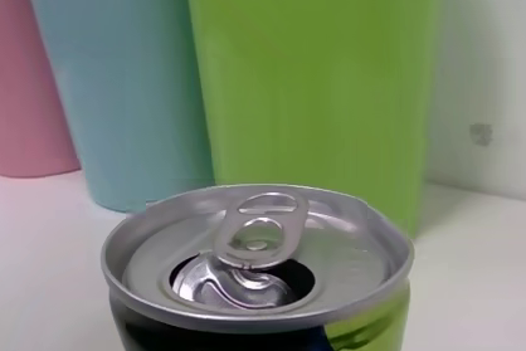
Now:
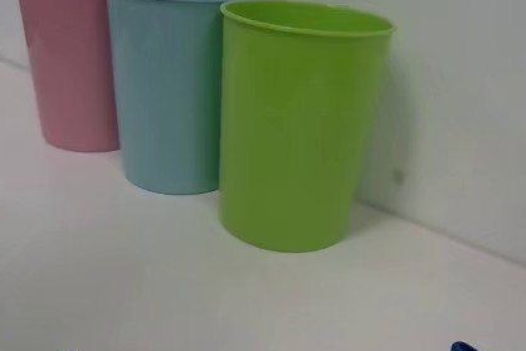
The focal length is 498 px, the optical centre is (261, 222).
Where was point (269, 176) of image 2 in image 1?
[290, 152]
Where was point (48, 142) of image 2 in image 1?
out of view
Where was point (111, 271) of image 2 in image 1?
[54, 344]
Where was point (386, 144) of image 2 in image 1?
[457, 89]
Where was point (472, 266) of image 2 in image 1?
out of view
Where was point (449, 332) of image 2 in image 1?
out of view
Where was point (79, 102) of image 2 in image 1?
[20, 109]
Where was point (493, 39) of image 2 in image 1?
out of view
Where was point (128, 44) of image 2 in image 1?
out of view
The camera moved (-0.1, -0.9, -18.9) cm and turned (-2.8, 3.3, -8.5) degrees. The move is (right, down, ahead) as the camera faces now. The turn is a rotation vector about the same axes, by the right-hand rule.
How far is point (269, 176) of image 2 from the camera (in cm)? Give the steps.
In image 1: (290, 152)
Lens distortion: small
Without the rotation = (290, 152) rotated by (2.8, -3.3, 8.5) degrees = (273, 130)
Disparity in y = 130 - 176 = -46 px
Pixels from centre = 130 - 222 = -92 px
Depth = (focal length * move down - pixels from centre * move ahead) / disparity = (498 * (-0.9) - (-92) * (-18.9)) / (-46) = (-448.2 - 1738.8) / (-46) = -2187 / (-46) = 47.5 cm
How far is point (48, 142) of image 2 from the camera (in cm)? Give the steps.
In image 1: out of view, so can't triangulate
Depth ~ 68.4 cm
